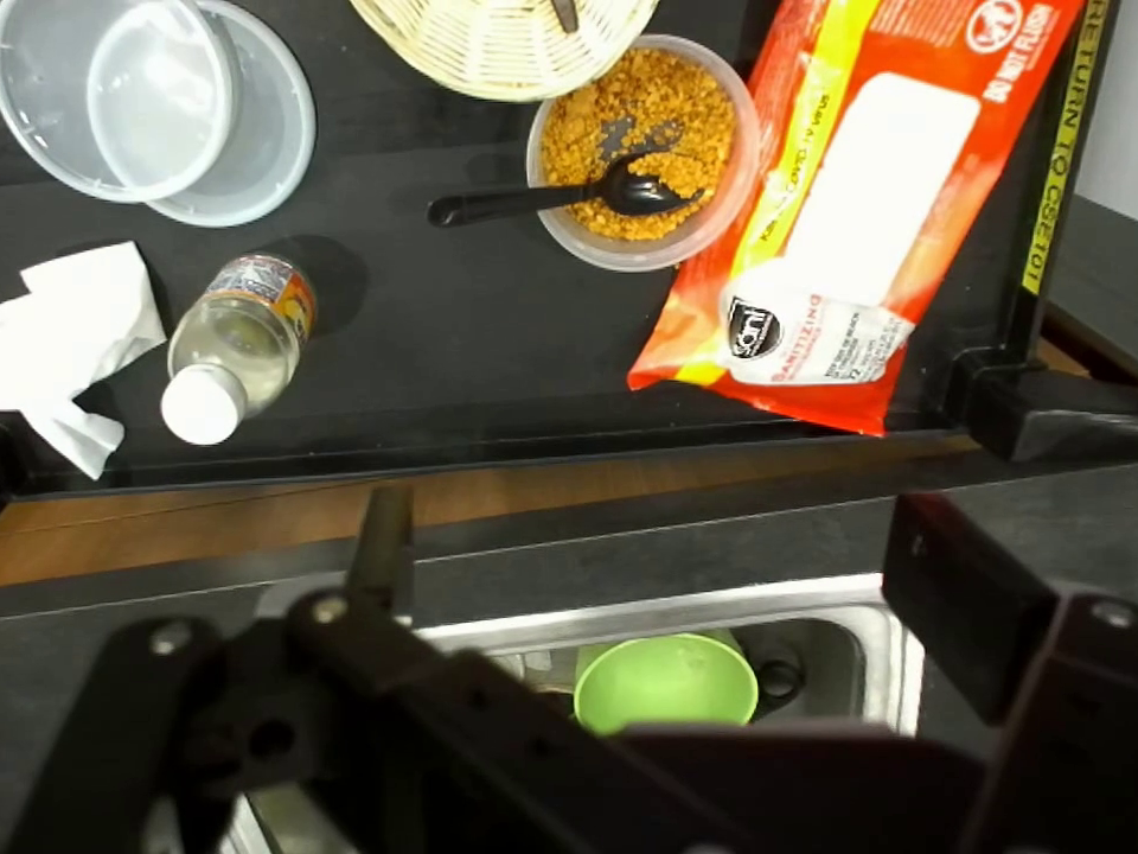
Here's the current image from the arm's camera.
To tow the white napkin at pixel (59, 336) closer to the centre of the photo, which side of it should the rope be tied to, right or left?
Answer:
Right.
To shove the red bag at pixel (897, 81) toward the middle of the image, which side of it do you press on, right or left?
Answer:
Right.
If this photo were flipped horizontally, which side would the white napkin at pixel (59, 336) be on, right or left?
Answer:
Right.
